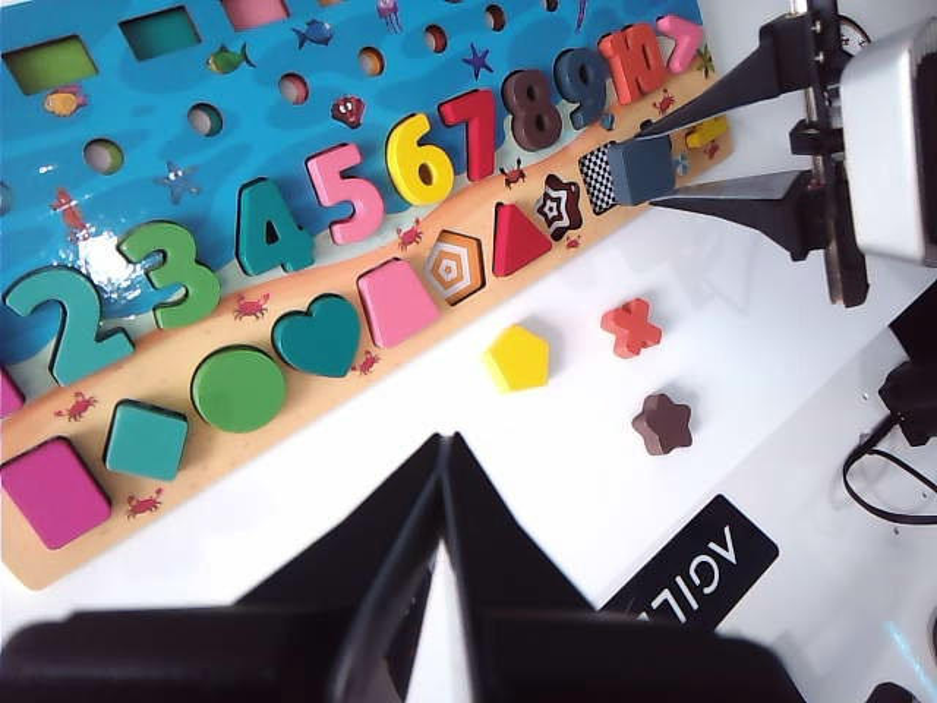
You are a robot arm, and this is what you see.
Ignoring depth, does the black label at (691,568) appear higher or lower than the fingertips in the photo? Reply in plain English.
The black label at (691,568) is lower in the photo.

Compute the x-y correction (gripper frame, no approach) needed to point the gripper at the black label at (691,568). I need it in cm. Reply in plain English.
Aligning the claw with the black label at (691,568) in the gripper's own frame takes 13 centimeters to the right and 23 centimeters down.

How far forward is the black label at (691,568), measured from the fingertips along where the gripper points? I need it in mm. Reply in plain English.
The forward distance from the fingertips along the gripper's axis to the black label at (691,568) is 207 millimeters.

